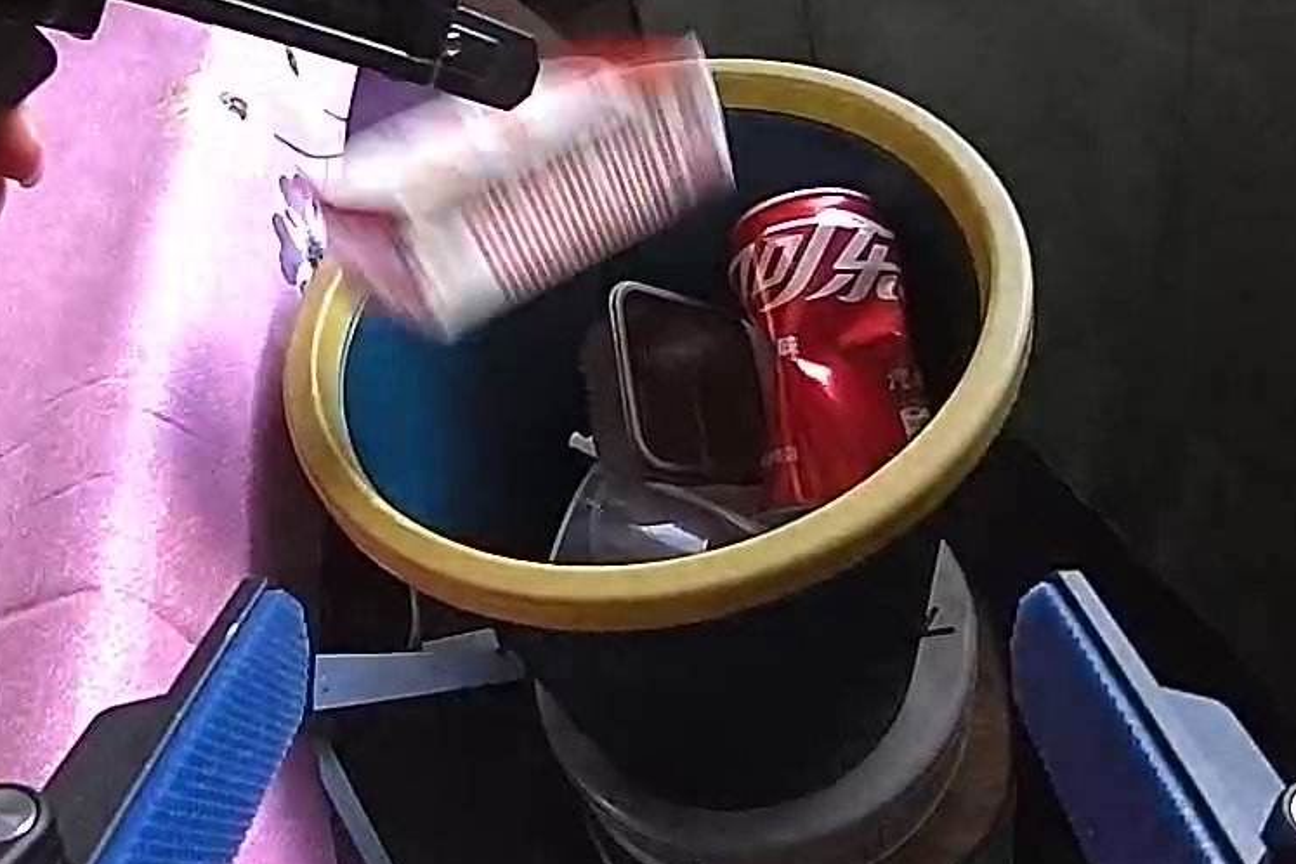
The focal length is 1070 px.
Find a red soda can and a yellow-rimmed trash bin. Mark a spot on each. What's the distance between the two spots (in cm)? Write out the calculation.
Red soda can: pixel (814, 255), depth: about 34.9 cm
Yellow-rimmed trash bin: pixel (738, 679), depth: about 33.9 cm
Gap across the image: about 14.2 cm
Depth gap = 34.9 - 33.9 = 1.0 cm
Distance = sqrt(gap across the image^2 + depth gap^2) = sqrt(14.2^2 + 1.0^2) = 14.2 cm
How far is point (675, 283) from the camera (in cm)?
43.8
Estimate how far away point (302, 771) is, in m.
0.278
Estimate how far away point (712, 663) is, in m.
0.326
